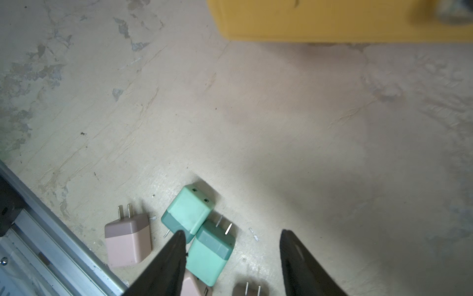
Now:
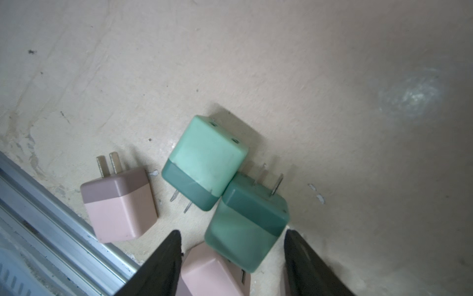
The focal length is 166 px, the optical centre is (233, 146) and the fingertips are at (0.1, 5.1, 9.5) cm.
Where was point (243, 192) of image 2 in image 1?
[208, 232]
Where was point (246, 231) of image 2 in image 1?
[208, 257]
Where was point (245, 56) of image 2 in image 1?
[215, 152]
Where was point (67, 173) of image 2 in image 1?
[88, 216]
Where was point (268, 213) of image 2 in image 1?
[222, 246]
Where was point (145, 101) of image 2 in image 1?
[154, 171]
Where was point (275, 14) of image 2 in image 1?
[231, 133]
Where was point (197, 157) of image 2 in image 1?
[184, 210]
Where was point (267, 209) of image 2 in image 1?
[222, 244]
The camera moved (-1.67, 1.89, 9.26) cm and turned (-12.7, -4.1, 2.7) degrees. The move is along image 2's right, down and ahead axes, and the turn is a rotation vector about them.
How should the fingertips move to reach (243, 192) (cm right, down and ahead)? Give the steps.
Match in image 1: (208, 232)
Lens distortion: small, but non-square pixels can throw off triangulation
Depth by eye ≈ 10.0 cm
Right of the camera ≈ 0.6 cm
Down from the camera ≈ 2.5 cm
From the fingertips = (right, down, depth) - fingertips = (0.6, 2.5, 10.0) - (0.1, 5.1, 9.5) = (0.5, -2.6, 0.5) cm
Between the fingers? no
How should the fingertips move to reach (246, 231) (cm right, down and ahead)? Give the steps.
Match in image 1: (208, 257)
Lens distortion: small, but non-square pixels can throw off triangulation
Depth by eye ≈ 10.2 cm
Right of the camera ≈ 0.8 cm
Down from the camera ≈ 4.9 cm
From the fingertips = (right, down, depth) - fingertips = (0.8, 4.9, 10.2) - (0.1, 5.1, 9.5) = (0.7, -0.2, 0.7) cm
Between the fingers? maybe
